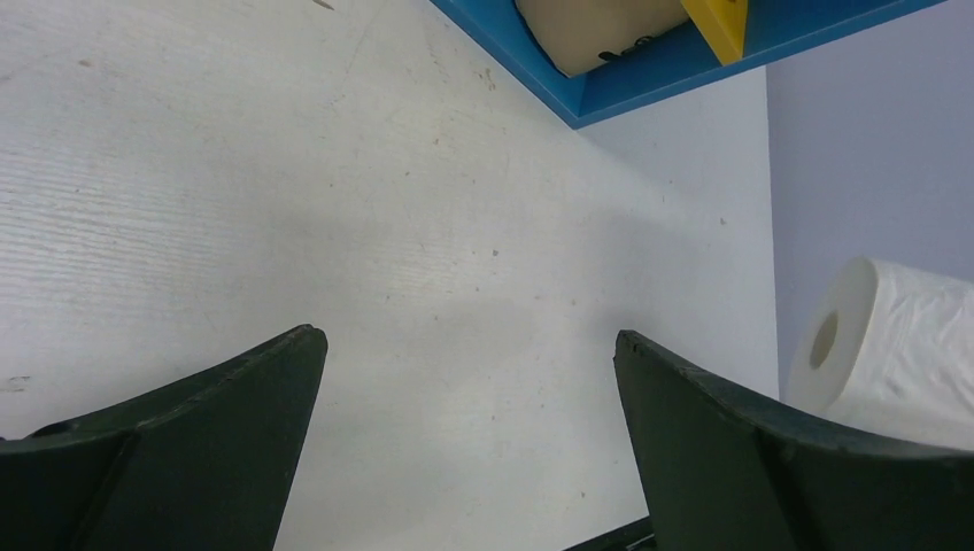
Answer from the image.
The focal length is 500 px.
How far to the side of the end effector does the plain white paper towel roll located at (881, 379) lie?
right 20.0 centimetres
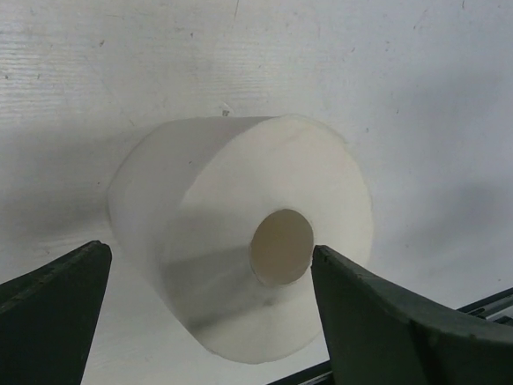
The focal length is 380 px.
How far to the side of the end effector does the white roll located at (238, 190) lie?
right 1.1 centimetres
